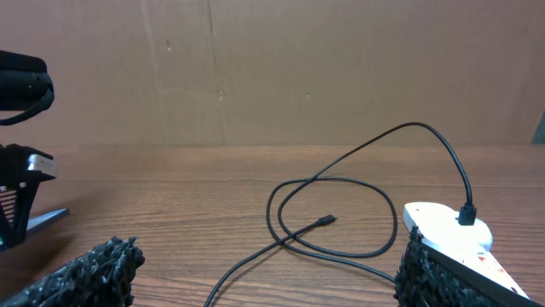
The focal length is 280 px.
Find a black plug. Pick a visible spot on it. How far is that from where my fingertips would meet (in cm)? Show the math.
Where the fingertips would meet: at (269, 254), depth ≈ 9.5 cm
Black plug: at (468, 210), depth ≈ 28.0 cm
Ahead = object depth − fingertip depth = 28.0 − 9.5 = 18.5 cm
Right of the fingertips ≈ 20.3 cm
Down from the fingertips ≈ 2.4 cm
Distance = √(ahead² + right² + down²) = √(18.5² + 20.3² + 2.4²) = 27.6 cm
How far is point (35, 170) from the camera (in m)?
0.309
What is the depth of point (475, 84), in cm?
54.5
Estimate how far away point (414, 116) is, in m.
0.583
